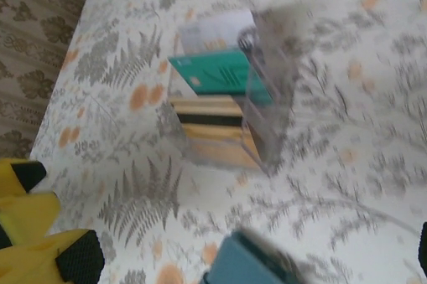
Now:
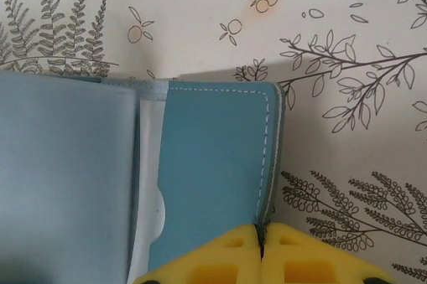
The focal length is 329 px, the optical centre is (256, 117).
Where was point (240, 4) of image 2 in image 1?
[233, 180]
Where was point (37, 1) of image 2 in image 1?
[148, 171]
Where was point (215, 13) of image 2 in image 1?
[224, 183]
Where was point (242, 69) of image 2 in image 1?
[233, 208]
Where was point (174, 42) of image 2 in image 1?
[208, 195]
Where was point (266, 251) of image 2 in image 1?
on the gripper
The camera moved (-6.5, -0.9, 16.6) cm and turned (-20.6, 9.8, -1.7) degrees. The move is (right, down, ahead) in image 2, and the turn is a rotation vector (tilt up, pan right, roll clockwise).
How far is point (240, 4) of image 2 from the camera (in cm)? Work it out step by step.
In image 1: (233, 180)
Lens distortion: small
Without the rotation = (233, 180) rotated by (20.6, -9.8, 1.7) degrees = (175, 59)
Parallax in x = 175 - 240 = -65 px
Pixels from centre = 175 - 256 = -81 px
Depth = (focal length * move right - pixels from centre * move ahead) / parallax = (329 * (-6.5) - (-81) * 16.6) / (-65) = (-2138.5 - (-1344.6)) / (-65) = -793.9 / (-65) = 12.2 cm
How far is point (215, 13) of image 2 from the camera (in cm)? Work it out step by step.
In image 1: (224, 183)
Lens distortion: small
Without the rotation = (224, 183) rotated by (20.6, -9.8, 1.7) degrees = (165, 61)
Parallax in x = 165 - 215 = -50 px
Pixels from centre = 165 - 256 = -91 px
Depth = (focal length * move right - pixels from centre * move ahead) / parallax = (329 * (-6.5) - (-91) * 16.6) / (-50) = (-2138.5 - (-1510.6)) / (-50) = -627.9 / (-50) = 12.6 cm
